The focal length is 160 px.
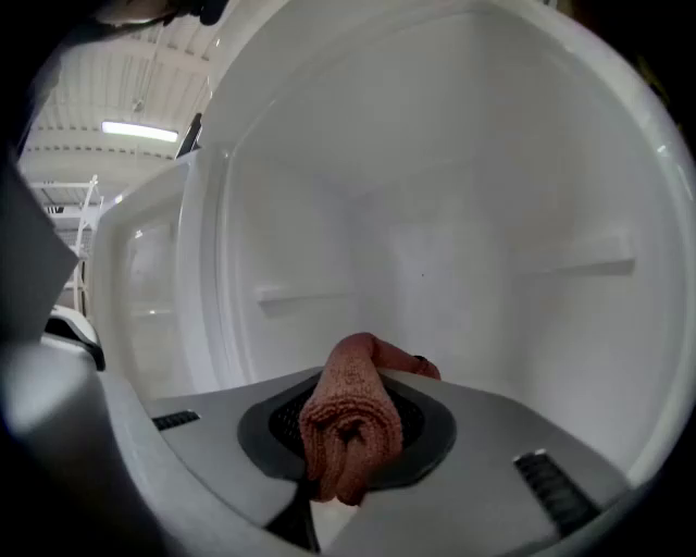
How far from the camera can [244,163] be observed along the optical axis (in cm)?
12.3

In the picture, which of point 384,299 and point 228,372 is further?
point 384,299

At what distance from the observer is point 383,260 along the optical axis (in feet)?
0.712

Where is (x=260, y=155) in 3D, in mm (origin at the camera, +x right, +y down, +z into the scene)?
(-90, -126, 132)

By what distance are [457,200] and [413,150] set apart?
7.7 cm

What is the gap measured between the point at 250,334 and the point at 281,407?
9.0 centimetres

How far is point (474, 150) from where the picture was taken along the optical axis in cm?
13.0

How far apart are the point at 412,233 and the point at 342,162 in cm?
12.4

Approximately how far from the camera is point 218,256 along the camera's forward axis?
111 millimetres

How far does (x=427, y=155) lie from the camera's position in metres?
0.158

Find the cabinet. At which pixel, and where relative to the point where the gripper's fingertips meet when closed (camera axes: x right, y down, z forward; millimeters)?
[457, 240], offset (131, -96, 59)

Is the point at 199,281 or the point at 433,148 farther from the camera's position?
the point at 433,148

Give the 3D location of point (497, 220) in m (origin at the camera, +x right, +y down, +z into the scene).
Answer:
(0.160, -0.063, 0.136)

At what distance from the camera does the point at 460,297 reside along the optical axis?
166 mm

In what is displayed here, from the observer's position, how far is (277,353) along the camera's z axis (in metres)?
0.144

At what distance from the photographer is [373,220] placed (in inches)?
8.70

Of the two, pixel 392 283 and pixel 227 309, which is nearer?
pixel 227 309

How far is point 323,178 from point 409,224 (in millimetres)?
126

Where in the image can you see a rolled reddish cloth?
[350,419]
